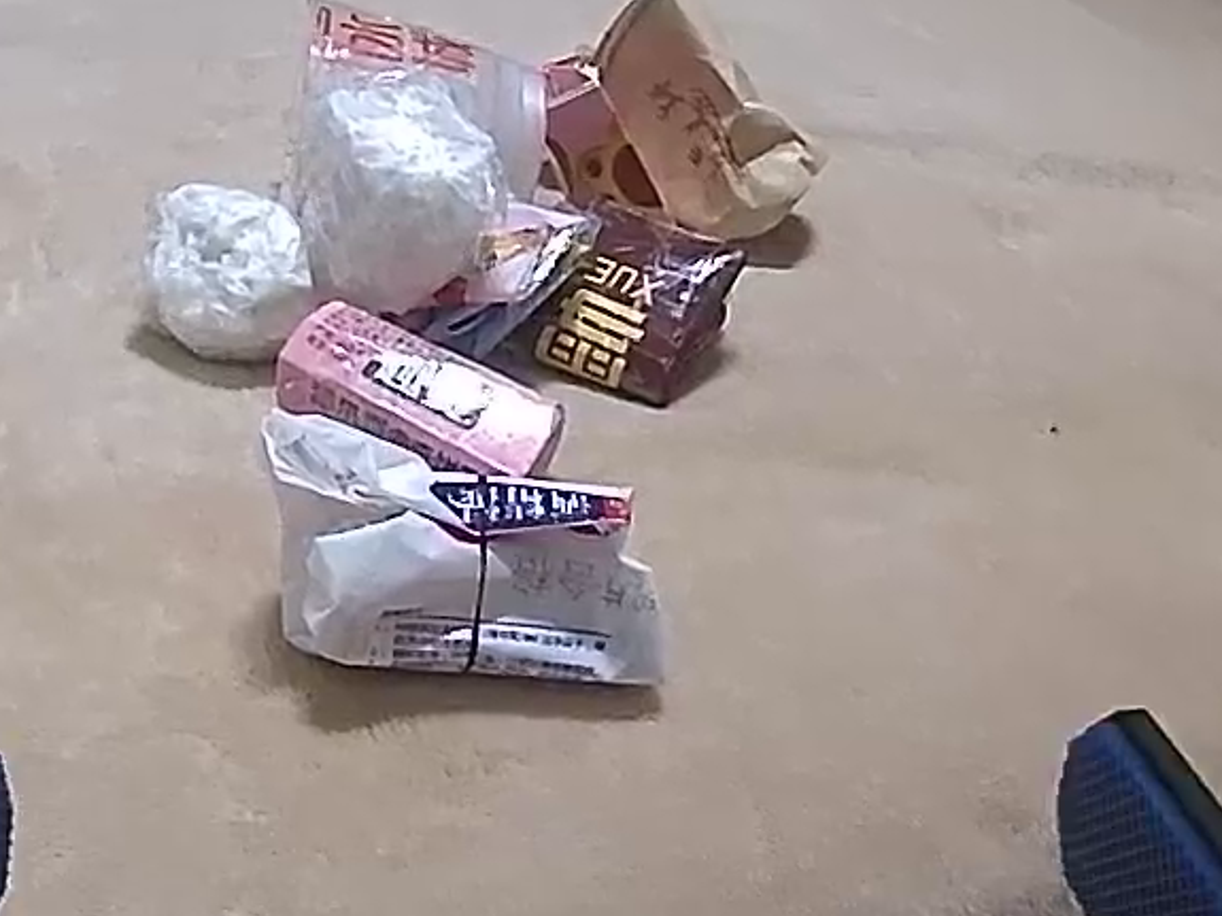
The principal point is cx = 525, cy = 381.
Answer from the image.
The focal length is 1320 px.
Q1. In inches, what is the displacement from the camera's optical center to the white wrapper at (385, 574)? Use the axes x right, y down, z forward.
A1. (-1.1, 1.4, 9.4)

